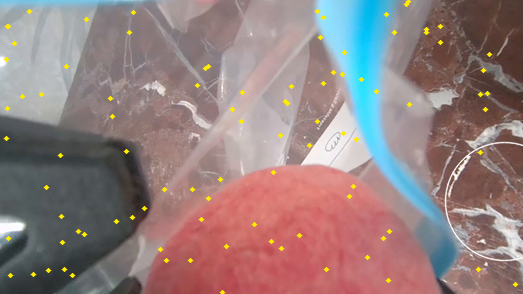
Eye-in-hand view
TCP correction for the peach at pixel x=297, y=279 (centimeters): 0 right; 3 up
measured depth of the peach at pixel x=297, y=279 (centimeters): 7
